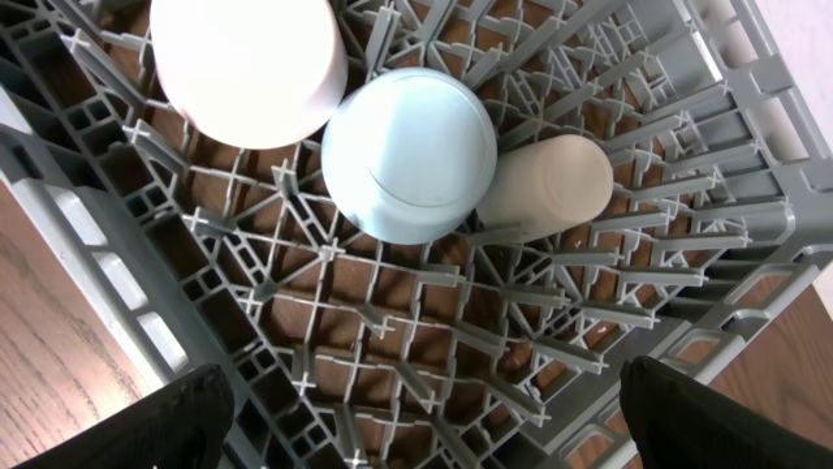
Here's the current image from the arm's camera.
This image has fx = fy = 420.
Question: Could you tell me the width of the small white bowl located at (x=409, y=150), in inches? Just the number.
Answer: 4.4

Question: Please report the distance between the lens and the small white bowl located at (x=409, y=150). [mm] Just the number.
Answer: 253

